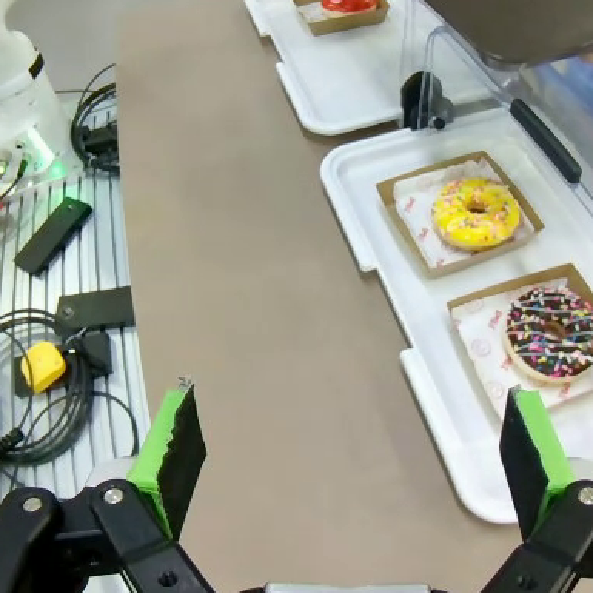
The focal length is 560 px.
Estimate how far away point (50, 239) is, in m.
0.823
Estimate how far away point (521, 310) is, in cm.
49.8
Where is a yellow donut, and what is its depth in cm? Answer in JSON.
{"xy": [475, 211], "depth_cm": 59.5}
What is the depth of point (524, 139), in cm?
67.9
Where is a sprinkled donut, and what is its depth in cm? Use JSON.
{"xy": [555, 336], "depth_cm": 47.6}
